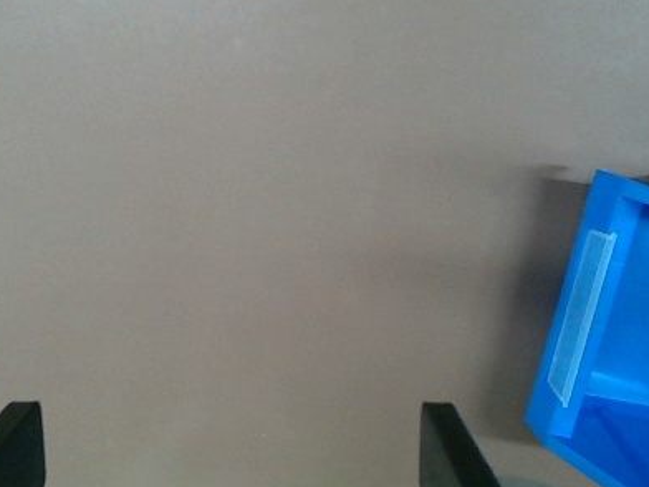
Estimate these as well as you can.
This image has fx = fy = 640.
[INFO] proximity winner the surface at x=429, y=446 vs the surface at x=363, y=7: the surface at x=429, y=446
[INFO] the surface at x=247, y=385 distance to camera: 656 mm
[INFO] the surface at x=441, y=358 camera range: 643 mm
[INFO] the surface at x=610, y=413 depth: 636 mm
